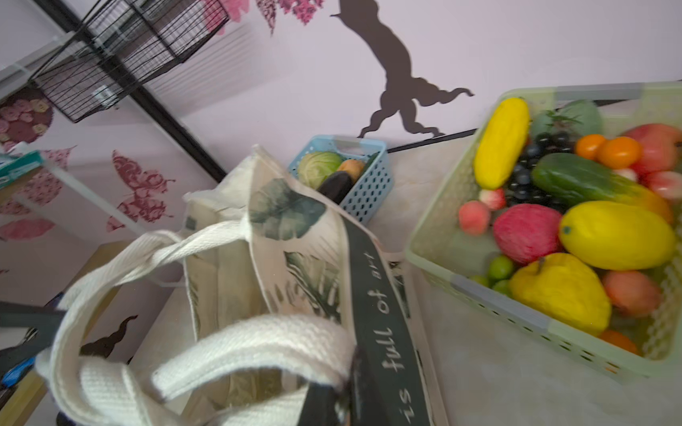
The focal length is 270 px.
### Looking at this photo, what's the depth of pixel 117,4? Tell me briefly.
Around 501 mm.

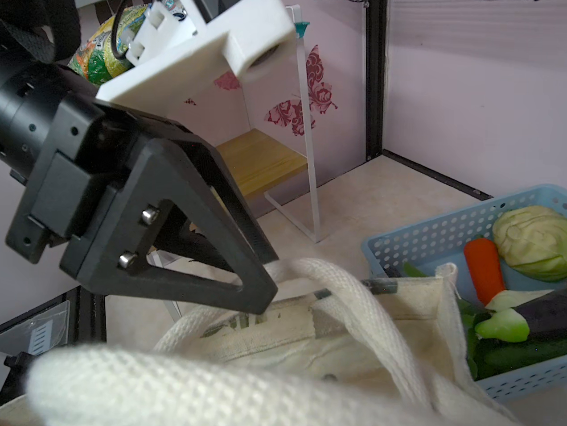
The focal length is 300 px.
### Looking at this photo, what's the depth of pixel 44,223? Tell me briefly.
Around 111 mm.

